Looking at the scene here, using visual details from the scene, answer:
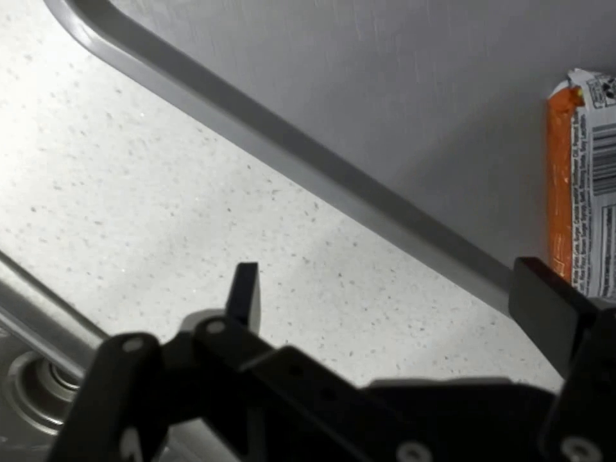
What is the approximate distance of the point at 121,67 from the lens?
0.21 m

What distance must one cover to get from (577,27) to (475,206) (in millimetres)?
93

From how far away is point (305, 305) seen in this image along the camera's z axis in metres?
0.28

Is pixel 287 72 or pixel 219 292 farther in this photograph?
pixel 219 292

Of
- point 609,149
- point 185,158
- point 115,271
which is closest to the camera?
point 609,149

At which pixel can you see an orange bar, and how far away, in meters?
(604, 193), 0.218 meters

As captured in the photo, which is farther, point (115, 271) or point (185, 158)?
point (115, 271)

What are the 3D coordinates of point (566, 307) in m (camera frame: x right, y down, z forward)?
(0.069, 0.020, 0.126)

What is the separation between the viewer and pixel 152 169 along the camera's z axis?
9.91 inches

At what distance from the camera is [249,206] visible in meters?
0.26

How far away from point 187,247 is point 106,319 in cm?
7.6

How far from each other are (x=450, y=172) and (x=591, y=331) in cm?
14.8

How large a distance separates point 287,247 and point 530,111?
143 mm

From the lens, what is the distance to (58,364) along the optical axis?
1.025 feet

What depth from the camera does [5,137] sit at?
9.73 inches

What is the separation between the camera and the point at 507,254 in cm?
26.0

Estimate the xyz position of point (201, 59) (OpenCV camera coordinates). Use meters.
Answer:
(-0.052, -0.083, 0.225)

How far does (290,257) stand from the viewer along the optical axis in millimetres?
270
